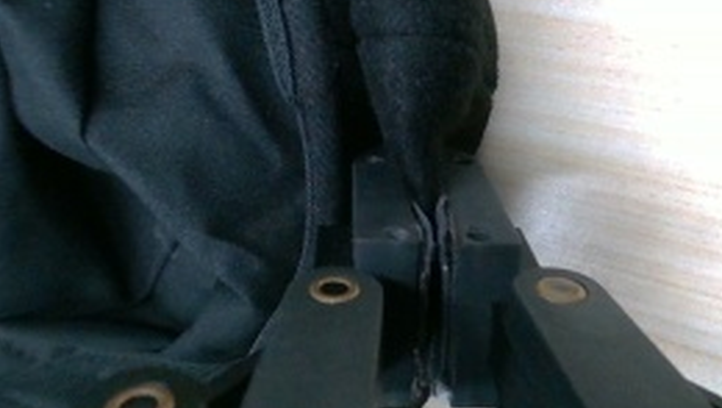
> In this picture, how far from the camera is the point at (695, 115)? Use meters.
0.122 meters
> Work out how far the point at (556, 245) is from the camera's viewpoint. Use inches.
5.6 inches
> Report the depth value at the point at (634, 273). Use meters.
0.137 meters
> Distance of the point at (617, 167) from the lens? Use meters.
0.132 meters
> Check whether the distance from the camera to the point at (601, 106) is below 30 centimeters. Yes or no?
yes
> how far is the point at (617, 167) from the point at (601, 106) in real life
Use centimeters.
1.4 centimeters
